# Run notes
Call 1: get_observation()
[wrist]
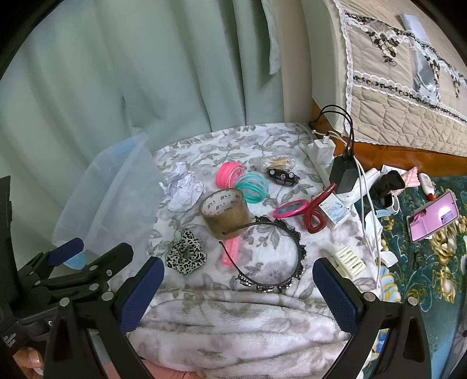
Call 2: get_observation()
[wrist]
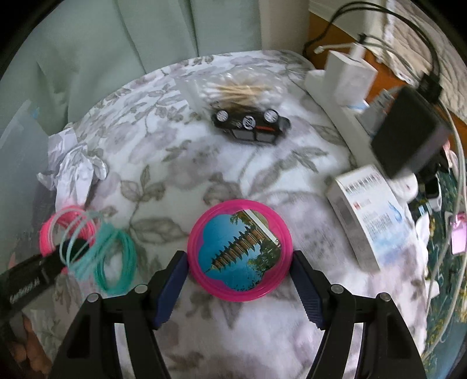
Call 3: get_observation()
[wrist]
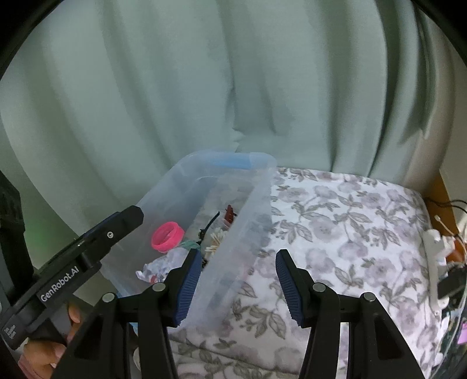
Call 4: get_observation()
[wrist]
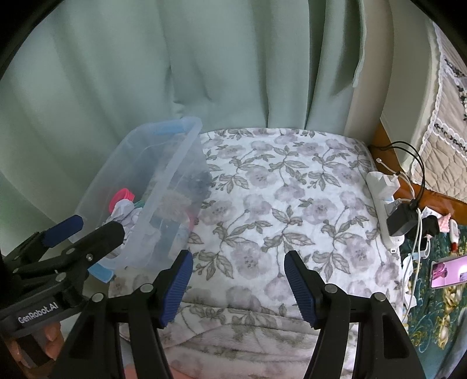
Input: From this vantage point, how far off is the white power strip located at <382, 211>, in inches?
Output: 11.1
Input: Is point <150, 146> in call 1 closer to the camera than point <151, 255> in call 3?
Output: no
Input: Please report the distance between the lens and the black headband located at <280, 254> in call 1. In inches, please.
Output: 11.6
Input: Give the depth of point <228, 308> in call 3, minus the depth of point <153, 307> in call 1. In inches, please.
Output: 2.0
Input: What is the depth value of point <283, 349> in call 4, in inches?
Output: 6.8
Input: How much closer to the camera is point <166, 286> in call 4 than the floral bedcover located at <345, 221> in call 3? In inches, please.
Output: 10.4
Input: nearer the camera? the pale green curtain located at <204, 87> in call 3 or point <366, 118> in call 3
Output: point <366, 118> in call 3
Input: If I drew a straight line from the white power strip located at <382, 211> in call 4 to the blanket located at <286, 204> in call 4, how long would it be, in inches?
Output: 8.5
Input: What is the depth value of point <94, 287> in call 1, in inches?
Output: 2.9
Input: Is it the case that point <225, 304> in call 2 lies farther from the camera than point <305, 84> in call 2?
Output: no
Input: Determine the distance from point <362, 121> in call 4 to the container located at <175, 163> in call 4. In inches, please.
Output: 19.9
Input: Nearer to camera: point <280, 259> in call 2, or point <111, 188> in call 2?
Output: point <280, 259> in call 2
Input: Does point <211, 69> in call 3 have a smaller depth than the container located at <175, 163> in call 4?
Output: no
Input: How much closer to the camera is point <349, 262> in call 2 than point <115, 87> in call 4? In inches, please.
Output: 8.1
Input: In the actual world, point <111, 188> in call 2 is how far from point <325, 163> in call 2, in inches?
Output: 8.8
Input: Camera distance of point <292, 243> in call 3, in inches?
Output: 13.5
